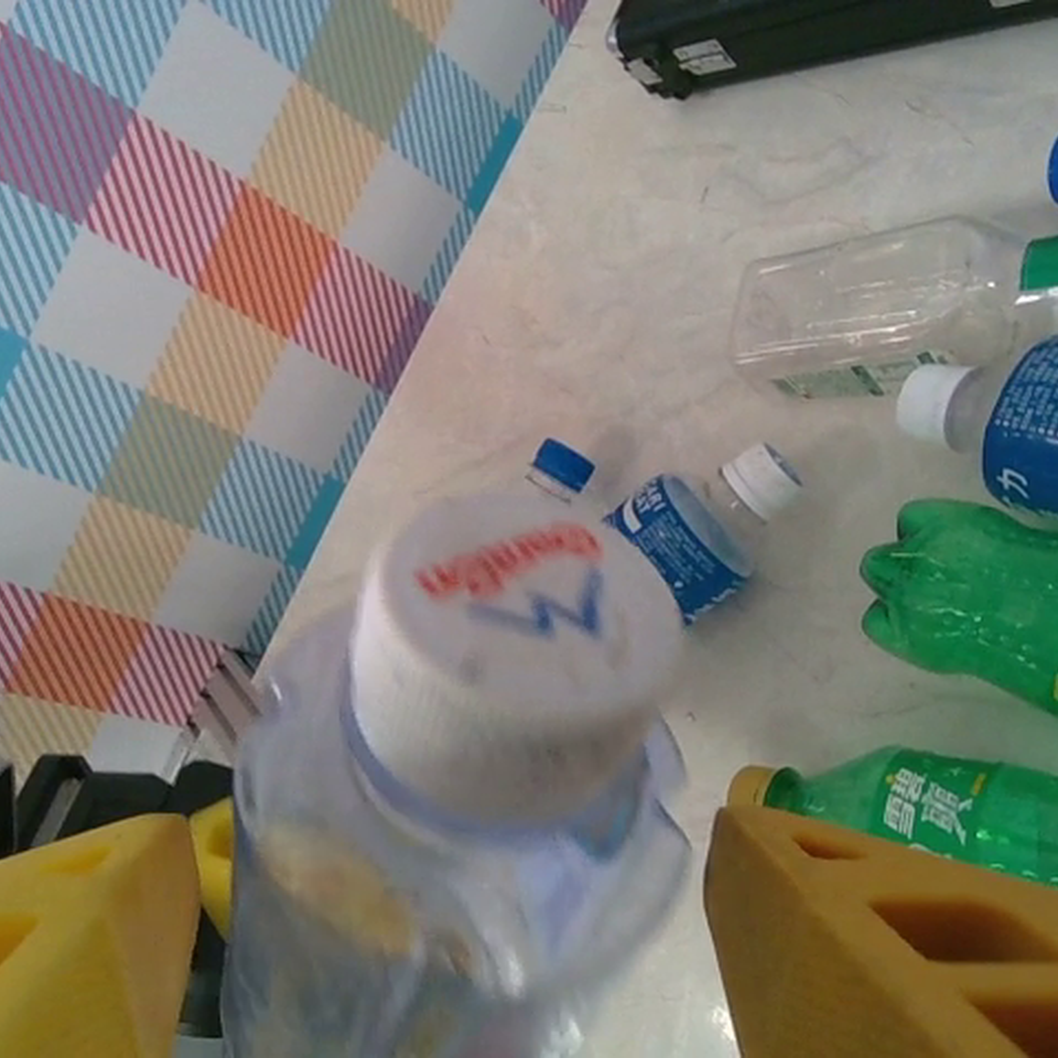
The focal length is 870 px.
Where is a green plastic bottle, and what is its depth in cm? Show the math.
Position in the image: (1034, 611)
Edge pixels: (999, 687), (1034, 530)
Size in pixels = sqrt((1034 - 999)**2 + (687 - 530)**2) = 161 px
Real size ~ 5.3 cm
Distance from the camera = focal length * real size / size in pixels = 870 * 5.3 / 161 = 28.6 cm
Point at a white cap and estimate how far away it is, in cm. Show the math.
Position in the image: (761, 474)
Edge pixels: (743, 455), (785, 506)
Size in pixels = sqrt((785 - 743)**2 + (506 - 455)**2) = 66 px
Real size ~ 2.8 cm
Distance from the camera = focal length * real size / size in pixels = 870 * 2.8 / 66 = 36.9 cm
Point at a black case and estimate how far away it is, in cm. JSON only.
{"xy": [682, 45], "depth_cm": 49.3}
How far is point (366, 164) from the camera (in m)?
0.686
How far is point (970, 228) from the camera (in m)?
0.325
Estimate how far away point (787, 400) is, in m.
0.422
